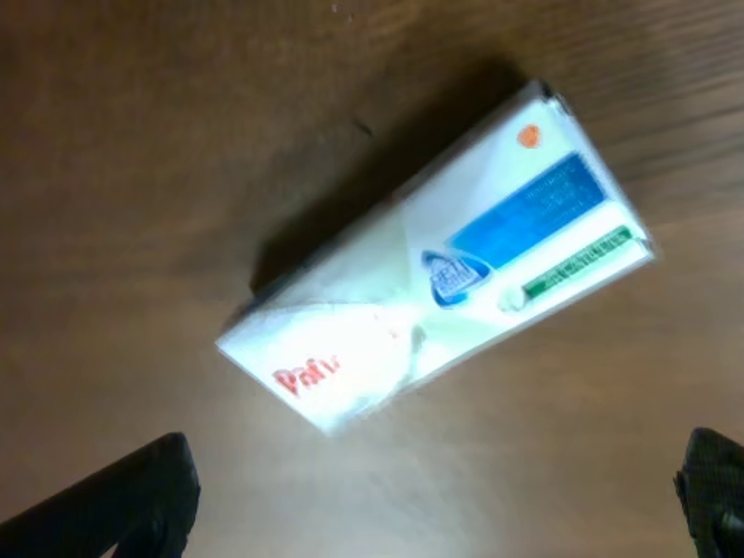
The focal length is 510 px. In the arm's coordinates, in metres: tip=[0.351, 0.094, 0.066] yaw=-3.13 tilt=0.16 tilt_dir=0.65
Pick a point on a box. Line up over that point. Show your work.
Box: pixel (509, 231)
Spot straight below the gripper: (462, 315)
Offset right in the image ≈ 0.011 m
Offset up in the image ≈ 0.026 m
Image right, in the arm's axes = (cos(yaw), sin(yaw)) = (cos(-3.13), sin(-3.13)) = (-1.000, -0.012)
Image up, in the arm's axes = (-sin(yaw), cos(yaw)) = (0.012, -1.000)
Move = offset right · image right + offset up · image up = 0.011 · (-1.000, -0.012) + 0.026 · (0.012, -1.000) = (-0.011, -0.026) m
Goal = tip + move = (0.351, 0.094) + (-0.011, -0.026) = (0.340, 0.068) m
Distance to move = √((-0.011)² + (-0.026)²) = 0.028 m
Already lined up (within 0.02 m)? 0.028 ≥ 0.02, so no
